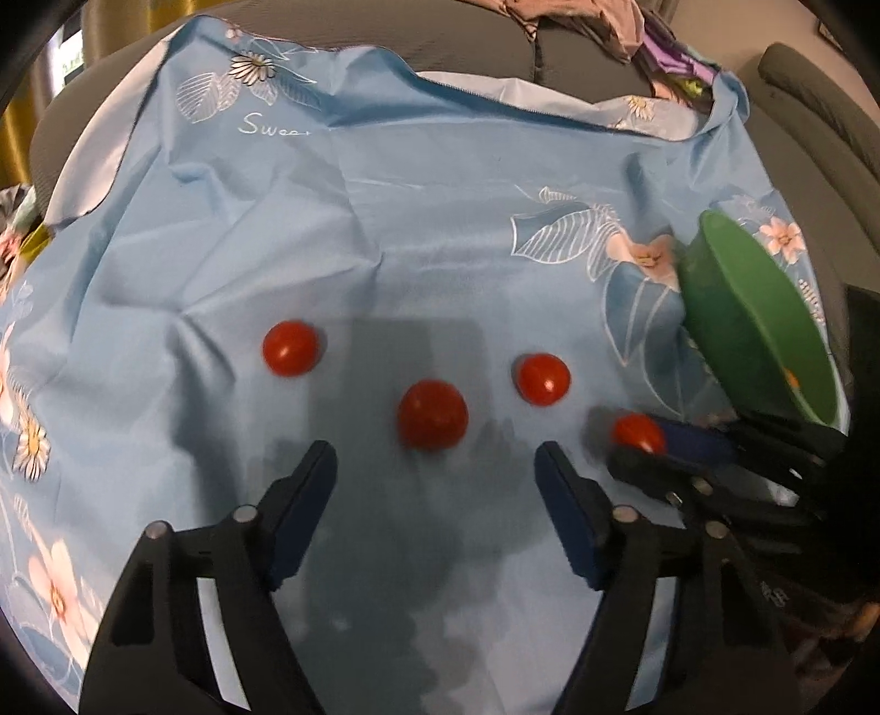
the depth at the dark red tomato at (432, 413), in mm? It's roughly 135 mm from the lens.
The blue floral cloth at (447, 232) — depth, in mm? 182 mm from the camera.
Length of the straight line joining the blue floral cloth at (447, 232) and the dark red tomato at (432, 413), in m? Close to 0.105 m.
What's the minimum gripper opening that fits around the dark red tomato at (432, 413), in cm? Approximately 3.0 cm.
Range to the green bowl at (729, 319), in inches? 5.7 in from the camera.
